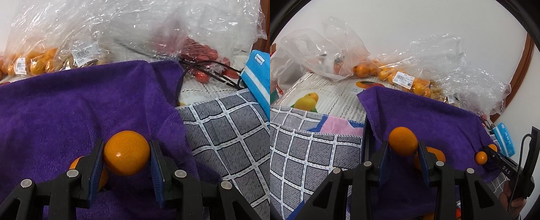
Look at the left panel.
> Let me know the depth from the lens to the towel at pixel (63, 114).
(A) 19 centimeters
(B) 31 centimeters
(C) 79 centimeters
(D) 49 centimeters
A
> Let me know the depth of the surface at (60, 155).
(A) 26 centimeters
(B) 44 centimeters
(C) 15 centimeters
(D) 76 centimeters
C
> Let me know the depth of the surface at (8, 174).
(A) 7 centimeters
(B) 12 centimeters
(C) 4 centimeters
B
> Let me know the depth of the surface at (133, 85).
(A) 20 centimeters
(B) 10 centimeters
A
